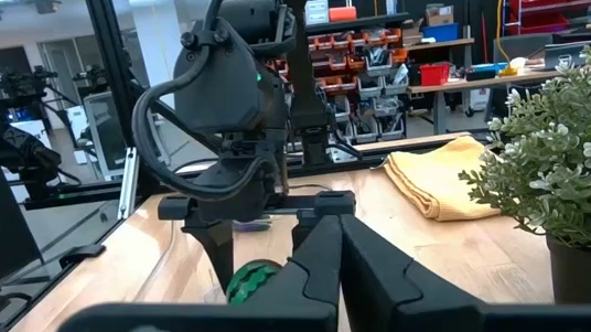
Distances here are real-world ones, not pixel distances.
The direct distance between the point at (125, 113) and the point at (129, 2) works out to 4349 millimeters.
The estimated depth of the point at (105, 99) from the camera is 2704 millimeters.
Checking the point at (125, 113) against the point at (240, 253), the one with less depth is the point at (240, 253).
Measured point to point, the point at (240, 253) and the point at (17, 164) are 558 millimeters apart.
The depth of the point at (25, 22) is 3721 millimeters.
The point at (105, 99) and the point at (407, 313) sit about 3065 millimeters from each other.
